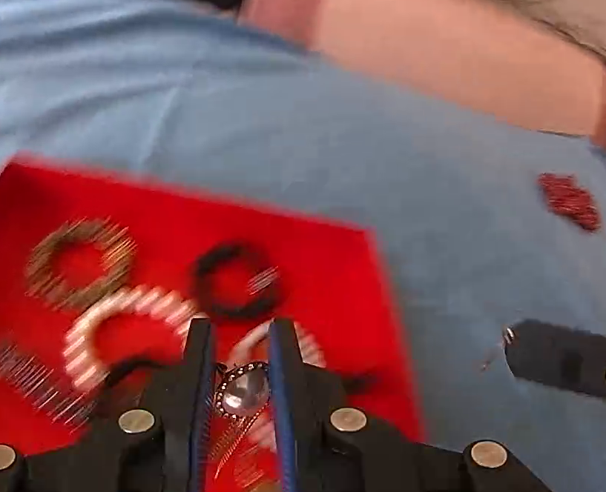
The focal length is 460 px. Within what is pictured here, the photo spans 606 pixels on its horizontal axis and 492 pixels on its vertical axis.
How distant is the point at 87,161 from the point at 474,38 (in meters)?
0.651

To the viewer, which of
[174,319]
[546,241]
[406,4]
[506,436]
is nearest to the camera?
[174,319]

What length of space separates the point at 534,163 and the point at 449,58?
0.223 meters

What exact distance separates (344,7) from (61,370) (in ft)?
2.085

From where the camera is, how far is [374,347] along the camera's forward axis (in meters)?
0.252

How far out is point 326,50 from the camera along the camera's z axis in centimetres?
65.8

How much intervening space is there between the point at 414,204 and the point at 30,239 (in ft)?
1.060

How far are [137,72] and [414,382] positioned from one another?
0.381 meters

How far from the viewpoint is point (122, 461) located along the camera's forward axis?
0.067 m

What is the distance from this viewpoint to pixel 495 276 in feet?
1.248

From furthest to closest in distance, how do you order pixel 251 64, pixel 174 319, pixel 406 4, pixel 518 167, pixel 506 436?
1. pixel 406 4
2. pixel 518 167
3. pixel 251 64
4. pixel 506 436
5. pixel 174 319

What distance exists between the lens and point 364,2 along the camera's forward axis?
626 mm

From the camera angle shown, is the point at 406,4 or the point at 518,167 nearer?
the point at 518,167

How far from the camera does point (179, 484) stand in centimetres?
6.7

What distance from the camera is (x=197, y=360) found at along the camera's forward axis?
0.101 meters

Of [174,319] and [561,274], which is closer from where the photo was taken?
[174,319]

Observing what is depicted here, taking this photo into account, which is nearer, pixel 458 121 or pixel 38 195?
pixel 38 195

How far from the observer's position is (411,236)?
1.245ft

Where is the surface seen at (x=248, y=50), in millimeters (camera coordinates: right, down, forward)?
(-67, -255, 555)

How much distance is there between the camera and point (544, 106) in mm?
750

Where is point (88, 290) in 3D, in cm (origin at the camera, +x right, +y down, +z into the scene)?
(-11.2, 2.5, 22.1)

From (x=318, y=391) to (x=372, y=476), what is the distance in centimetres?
2.6

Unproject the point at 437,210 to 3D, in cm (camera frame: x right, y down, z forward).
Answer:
(13.0, -3.3, 42.4)
